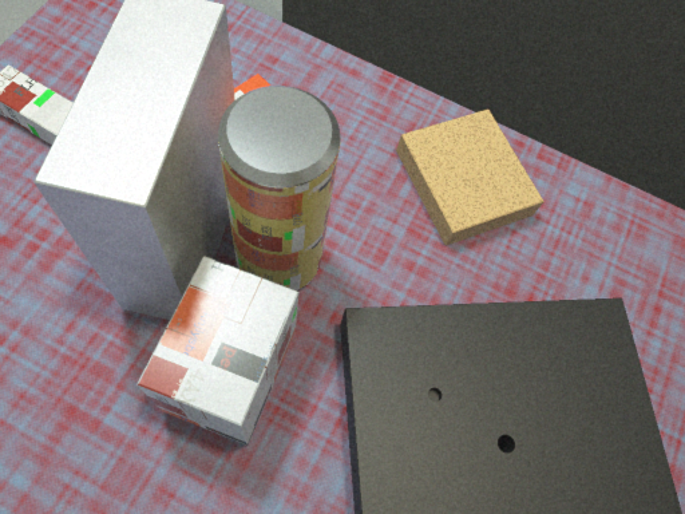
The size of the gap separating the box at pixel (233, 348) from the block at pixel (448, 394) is 0.027 metres.
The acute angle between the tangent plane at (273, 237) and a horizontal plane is 90 degrees.
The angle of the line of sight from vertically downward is 25 degrees.
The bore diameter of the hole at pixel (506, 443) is 0.010 metres.
